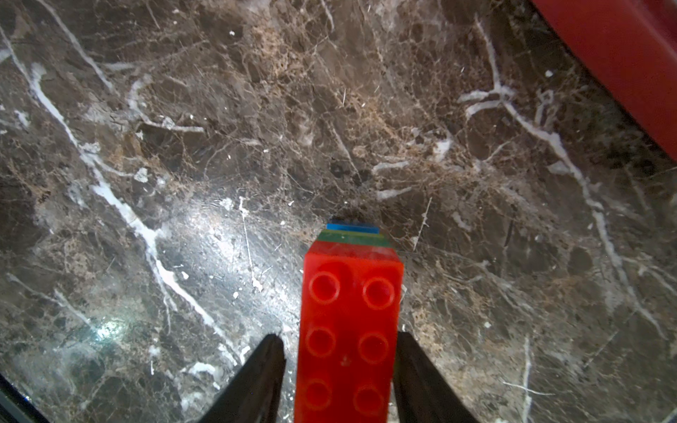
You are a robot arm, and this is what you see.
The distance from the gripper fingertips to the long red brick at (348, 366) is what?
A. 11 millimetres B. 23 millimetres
B

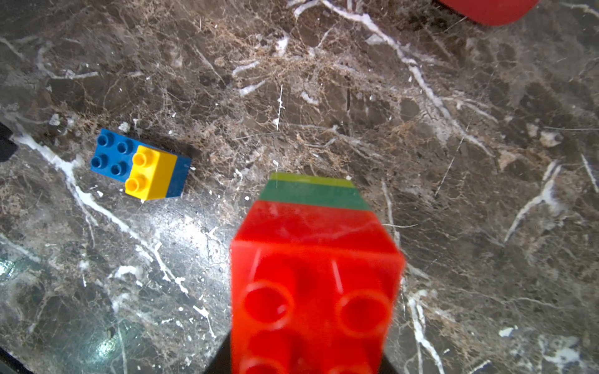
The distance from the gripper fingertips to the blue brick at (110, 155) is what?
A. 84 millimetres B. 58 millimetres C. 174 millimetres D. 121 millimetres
C

